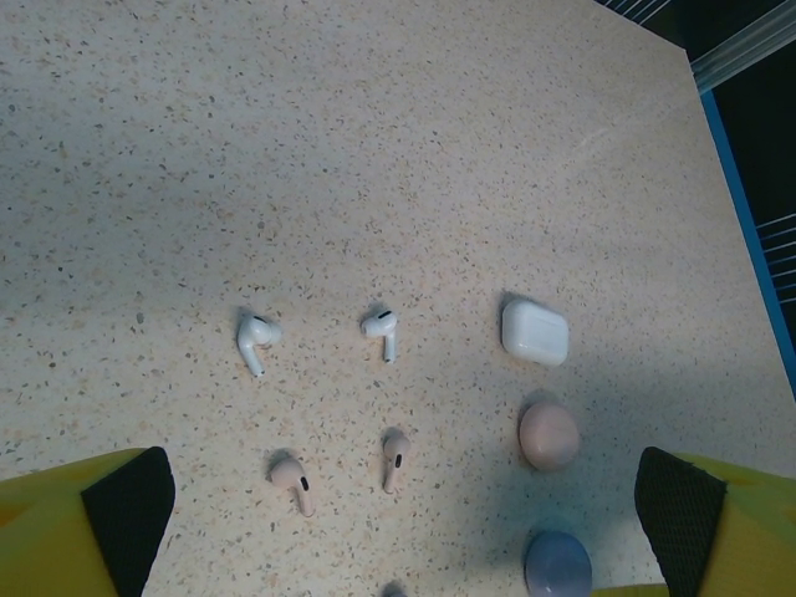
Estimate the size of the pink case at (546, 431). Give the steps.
Real span ~ 4.8 cm
Endpoints: (539, 400), (556, 469)
Span in the image = sqrt((556 - 539)**2 + (469 - 400)**2) = 71 px
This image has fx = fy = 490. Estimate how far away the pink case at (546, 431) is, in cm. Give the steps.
Distance from the camera = focal length * real span / span in the image = 490 * 4.8 / 71 = 33.1 cm
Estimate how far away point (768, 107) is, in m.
0.680
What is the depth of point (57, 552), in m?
0.066
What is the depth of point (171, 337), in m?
0.245
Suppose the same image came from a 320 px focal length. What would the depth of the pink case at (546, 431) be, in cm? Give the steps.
Distance from the camera = focal length * real span / span in the image = 320 * 4.8 / 71 = 21.6 cm
